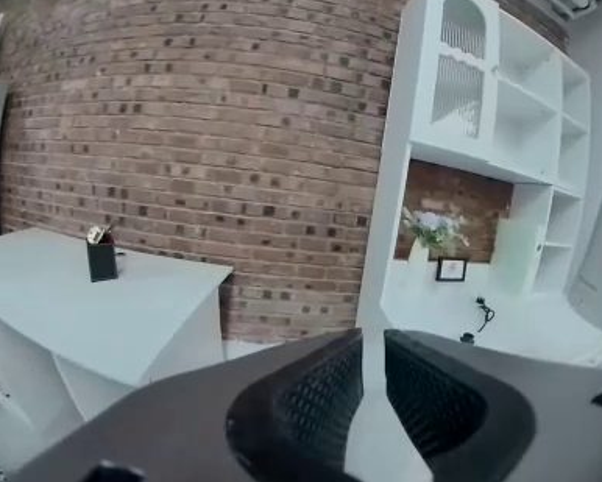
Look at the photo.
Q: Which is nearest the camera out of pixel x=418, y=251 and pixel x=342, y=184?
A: pixel x=418, y=251
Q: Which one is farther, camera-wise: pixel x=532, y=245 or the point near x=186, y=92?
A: point near x=186, y=92
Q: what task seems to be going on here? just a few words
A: unclear, maybe moving around the room
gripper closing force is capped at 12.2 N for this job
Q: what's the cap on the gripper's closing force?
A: 12.2 N
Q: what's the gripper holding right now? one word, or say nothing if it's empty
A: nothing
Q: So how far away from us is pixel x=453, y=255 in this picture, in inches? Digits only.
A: 37.9
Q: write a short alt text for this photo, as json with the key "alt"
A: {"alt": "wrist camera view of a room with a brick wall, a white desk and white shelves with flowers"}
